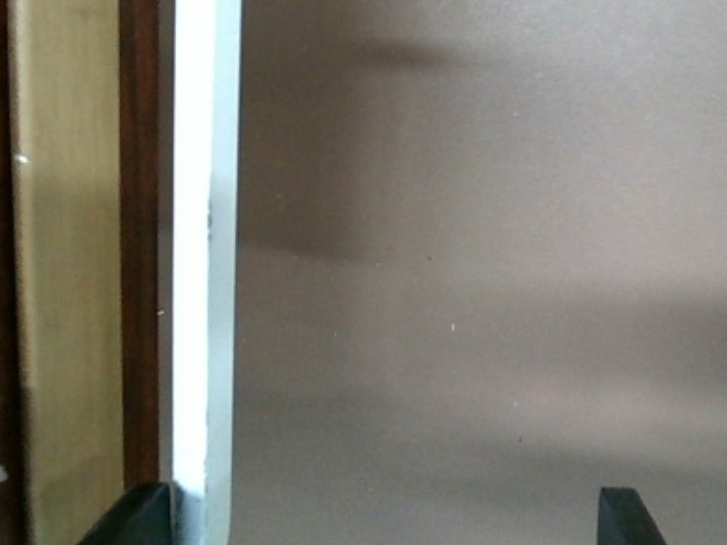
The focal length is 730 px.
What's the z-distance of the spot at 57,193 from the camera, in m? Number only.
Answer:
0.15
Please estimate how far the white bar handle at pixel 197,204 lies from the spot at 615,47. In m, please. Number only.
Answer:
0.17
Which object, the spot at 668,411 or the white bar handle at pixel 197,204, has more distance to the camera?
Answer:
spot at 668,411
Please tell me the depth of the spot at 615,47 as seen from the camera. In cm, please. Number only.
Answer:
24
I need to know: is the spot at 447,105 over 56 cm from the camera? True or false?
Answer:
false
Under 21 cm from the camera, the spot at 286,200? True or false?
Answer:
false
